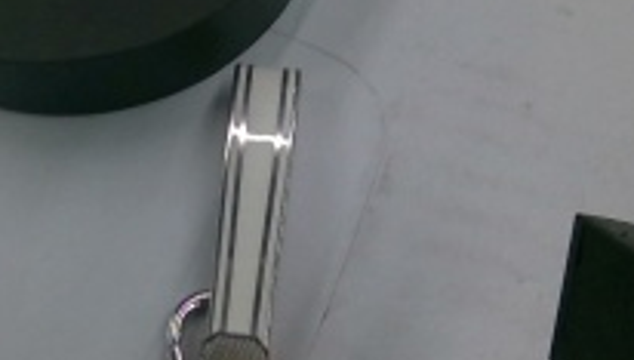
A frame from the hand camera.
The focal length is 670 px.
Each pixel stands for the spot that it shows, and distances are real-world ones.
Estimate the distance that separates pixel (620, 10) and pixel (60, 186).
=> around 17.2 cm
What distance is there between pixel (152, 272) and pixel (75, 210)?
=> around 2.7 cm
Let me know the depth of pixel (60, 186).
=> around 17.3 cm
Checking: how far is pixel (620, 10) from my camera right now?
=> around 21.8 cm
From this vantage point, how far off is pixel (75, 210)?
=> around 17.1 cm
